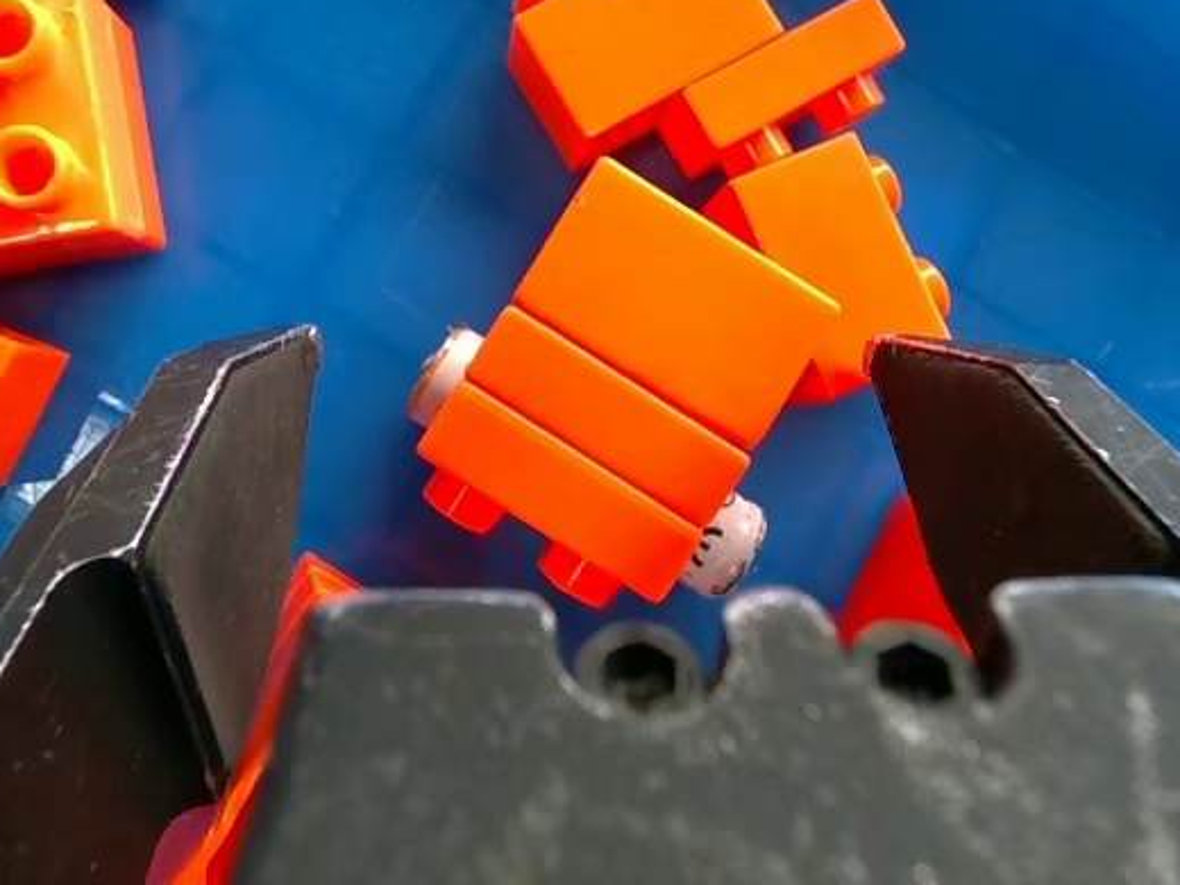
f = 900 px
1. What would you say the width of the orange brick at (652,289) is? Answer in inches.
The orange brick at (652,289): about 0.8 inches.
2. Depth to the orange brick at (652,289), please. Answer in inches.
The camera is 4.1 inches from the orange brick at (652,289).
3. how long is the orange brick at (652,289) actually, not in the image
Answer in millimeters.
It's 32 millimeters long.
